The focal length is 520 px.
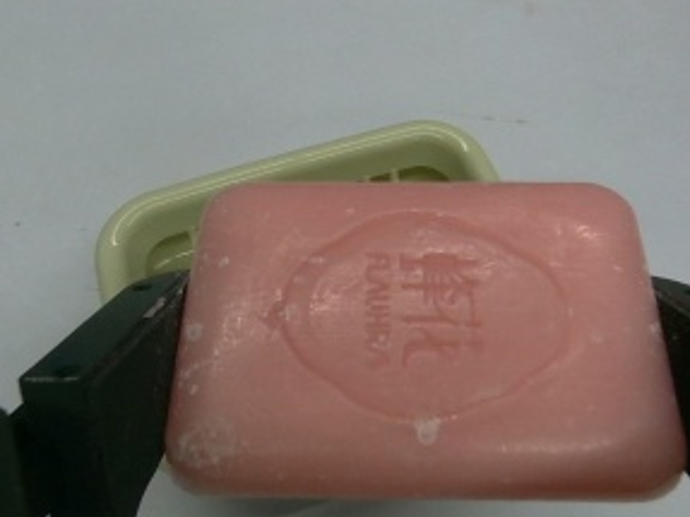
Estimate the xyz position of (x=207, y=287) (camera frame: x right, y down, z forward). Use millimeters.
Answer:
(-21, 4, 79)

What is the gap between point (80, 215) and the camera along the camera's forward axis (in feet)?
0.631

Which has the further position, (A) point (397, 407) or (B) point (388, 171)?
(B) point (388, 171)

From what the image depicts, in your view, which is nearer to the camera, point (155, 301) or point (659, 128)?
point (155, 301)

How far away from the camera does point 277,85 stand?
0.727 ft

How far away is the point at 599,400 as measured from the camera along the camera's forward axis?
7.0 cm

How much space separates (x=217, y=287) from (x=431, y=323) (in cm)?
3.2

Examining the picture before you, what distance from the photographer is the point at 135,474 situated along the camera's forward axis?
70 millimetres

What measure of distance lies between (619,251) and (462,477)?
0.042 m

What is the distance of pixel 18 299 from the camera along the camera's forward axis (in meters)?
0.177

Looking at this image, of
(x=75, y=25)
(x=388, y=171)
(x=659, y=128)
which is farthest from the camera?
(x=75, y=25)

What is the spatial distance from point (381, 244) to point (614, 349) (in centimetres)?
3.7

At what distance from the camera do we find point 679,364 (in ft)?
0.249

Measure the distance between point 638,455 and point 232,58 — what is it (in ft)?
0.705

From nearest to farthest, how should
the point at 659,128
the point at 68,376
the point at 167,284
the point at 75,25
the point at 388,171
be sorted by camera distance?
the point at 68,376, the point at 167,284, the point at 388,171, the point at 659,128, the point at 75,25

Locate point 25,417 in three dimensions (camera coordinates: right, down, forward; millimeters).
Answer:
(-39, 19, 63)

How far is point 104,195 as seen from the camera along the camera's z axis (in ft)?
0.643

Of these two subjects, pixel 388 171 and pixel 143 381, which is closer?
pixel 143 381

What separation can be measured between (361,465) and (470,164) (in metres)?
0.119

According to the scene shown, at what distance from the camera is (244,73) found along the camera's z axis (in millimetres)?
224

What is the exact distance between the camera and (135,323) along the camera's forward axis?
0.074 meters

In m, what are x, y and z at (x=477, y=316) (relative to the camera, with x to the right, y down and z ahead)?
(0.019, 0.008, 0.074)

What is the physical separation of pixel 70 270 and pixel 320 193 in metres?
0.134
